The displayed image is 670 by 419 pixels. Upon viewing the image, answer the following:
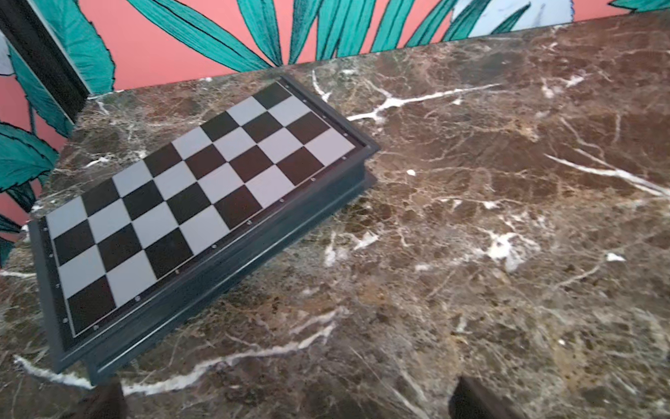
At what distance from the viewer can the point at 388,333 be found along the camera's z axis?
225 millimetres

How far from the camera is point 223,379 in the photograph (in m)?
0.210

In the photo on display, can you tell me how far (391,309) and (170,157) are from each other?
20.8cm

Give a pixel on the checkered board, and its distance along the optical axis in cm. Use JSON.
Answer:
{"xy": [198, 204], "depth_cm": 24.1}

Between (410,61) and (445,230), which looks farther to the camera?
(410,61)

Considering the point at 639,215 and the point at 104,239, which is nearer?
the point at 104,239

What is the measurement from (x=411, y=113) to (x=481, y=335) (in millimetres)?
197

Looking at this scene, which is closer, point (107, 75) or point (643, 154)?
point (643, 154)

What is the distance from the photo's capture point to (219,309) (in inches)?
9.29

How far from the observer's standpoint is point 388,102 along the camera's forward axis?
350 millimetres

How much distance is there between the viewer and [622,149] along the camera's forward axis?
301 millimetres

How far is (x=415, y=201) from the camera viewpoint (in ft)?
0.927

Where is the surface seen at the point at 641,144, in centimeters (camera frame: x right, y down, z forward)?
(23.7, -4.8, 30.3)

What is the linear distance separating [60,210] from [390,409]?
276mm

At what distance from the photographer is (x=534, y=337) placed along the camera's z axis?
0.222m

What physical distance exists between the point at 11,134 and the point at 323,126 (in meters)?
0.359

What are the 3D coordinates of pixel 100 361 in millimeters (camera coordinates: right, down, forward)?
(-161, 97, 211)

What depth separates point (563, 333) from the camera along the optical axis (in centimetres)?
22.3
